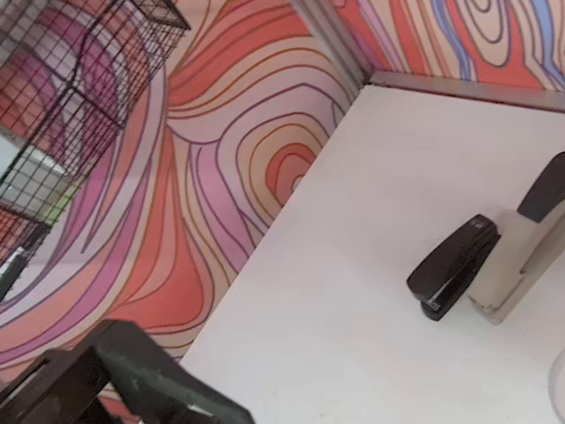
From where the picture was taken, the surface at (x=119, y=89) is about 0.62 m away.
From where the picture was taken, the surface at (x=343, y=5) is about 0.73 m away.
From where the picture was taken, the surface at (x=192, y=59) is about 0.69 m away.
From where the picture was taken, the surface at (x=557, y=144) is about 0.48 m away.
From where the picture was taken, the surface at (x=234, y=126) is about 0.74 m away.
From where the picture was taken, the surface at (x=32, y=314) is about 0.67 m away.
